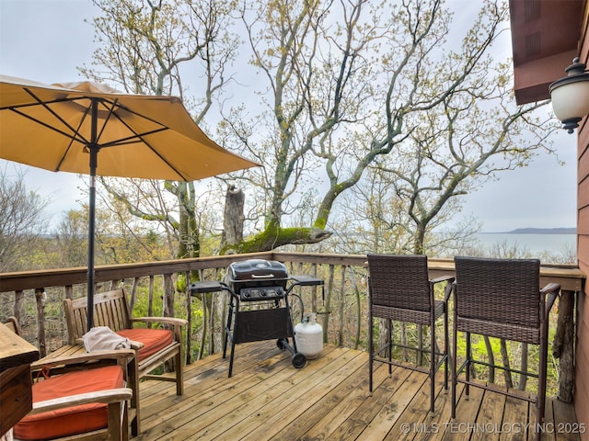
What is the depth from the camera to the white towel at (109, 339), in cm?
184.6
